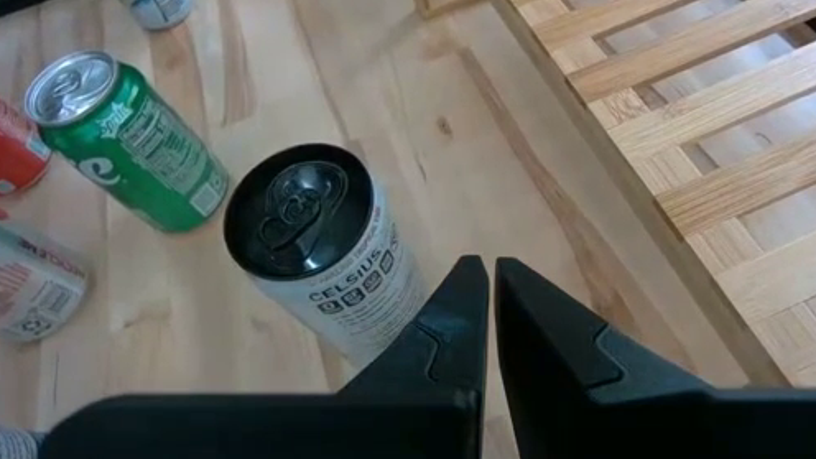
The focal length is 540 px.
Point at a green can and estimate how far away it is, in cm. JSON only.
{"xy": [102, 115], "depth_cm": 28.8}
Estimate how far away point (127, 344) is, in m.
0.342
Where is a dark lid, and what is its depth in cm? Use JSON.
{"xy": [300, 203], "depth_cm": 19.0}
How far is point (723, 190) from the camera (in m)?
0.154
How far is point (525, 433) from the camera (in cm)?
8.1
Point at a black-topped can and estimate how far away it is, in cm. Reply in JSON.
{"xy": [315, 244], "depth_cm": 18.0}
